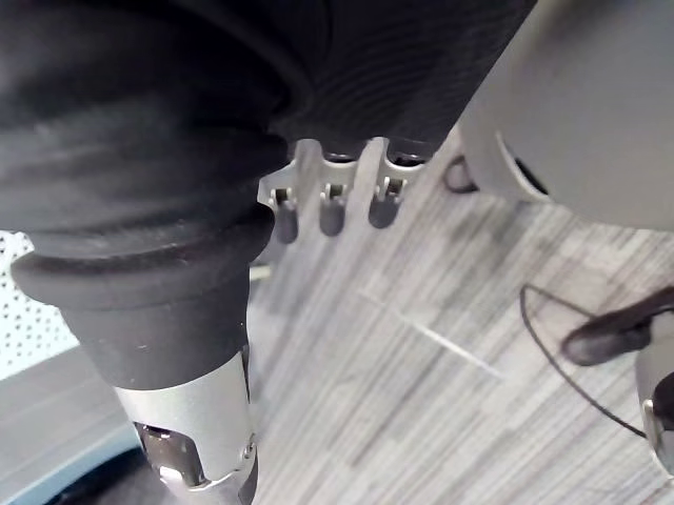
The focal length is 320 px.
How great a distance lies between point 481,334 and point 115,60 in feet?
2.177

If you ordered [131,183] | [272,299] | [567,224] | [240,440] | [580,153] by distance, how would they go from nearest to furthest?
[131,183], [240,440], [580,153], [567,224], [272,299]

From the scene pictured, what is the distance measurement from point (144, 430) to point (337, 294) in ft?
2.058

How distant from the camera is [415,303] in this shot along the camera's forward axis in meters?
0.633

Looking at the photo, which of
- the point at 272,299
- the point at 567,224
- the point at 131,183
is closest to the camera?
the point at 131,183

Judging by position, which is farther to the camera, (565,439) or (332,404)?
(332,404)

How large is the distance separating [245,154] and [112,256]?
0.027 meters

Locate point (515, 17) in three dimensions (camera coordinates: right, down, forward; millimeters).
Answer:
(34, -45, 57)

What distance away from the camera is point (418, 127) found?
0.269 ft

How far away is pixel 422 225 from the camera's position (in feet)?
1.954

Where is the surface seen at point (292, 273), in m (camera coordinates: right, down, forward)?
(-0.082, 0.019, 0.724)

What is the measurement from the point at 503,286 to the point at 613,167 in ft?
1.446

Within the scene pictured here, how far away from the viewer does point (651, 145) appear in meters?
0.145

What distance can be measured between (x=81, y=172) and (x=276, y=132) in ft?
0.129

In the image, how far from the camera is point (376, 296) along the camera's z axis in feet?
2.167

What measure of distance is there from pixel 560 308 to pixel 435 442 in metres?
0.376

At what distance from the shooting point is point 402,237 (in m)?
0.614

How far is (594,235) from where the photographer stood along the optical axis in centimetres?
50.0

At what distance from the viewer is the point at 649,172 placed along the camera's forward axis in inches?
6.01

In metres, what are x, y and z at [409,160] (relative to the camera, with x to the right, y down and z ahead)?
(0.032, -0.041, 0.124)

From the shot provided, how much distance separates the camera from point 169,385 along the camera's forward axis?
0.065 meters

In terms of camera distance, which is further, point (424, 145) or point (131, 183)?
point (424, 145)

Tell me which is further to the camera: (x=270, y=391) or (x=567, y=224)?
(x=270, y=391)
